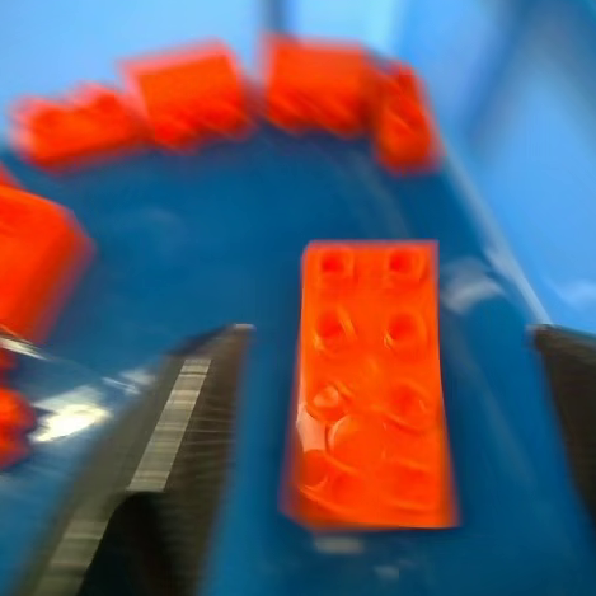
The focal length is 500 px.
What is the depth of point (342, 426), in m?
0.104
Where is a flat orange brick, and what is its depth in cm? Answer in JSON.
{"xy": [371, 383], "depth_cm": 10.8}
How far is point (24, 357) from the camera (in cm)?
13.2
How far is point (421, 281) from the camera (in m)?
0.118
